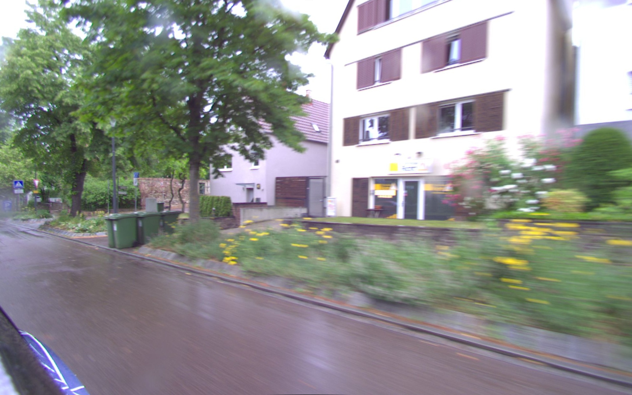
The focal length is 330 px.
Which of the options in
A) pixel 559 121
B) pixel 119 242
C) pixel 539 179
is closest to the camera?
pixel 539 179

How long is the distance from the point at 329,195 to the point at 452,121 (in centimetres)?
666

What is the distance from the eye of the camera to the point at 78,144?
22558 mm

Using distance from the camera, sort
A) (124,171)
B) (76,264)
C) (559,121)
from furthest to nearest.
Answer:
(124,171) > (559,121) > (76,264)

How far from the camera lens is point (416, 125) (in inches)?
540

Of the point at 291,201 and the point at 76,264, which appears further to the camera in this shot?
the point at 291,201

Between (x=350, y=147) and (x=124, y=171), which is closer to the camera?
(x=350, y=147)

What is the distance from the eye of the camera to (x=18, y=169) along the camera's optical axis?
31023 millimetres

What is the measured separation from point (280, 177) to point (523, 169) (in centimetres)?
1517

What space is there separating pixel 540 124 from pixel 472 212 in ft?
11.6

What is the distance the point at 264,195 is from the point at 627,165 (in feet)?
55.0

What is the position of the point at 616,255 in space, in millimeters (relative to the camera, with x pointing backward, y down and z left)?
(-3542, 623, -3295)

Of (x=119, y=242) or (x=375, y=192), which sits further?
(x=375, y=192)

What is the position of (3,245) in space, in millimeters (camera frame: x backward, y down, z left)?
(-11891, 1717, 11147)

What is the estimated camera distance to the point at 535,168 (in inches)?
323

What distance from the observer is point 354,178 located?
52.2 ft

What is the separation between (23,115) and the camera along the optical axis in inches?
678

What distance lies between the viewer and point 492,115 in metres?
11.7

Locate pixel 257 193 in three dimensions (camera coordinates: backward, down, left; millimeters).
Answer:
(-21275, -177, 3480)

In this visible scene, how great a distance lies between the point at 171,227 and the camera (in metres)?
10.4

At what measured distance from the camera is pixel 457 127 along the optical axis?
42.0 feet

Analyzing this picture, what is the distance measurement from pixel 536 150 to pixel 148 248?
11.1m

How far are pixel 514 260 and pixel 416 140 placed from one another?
765 centimetres
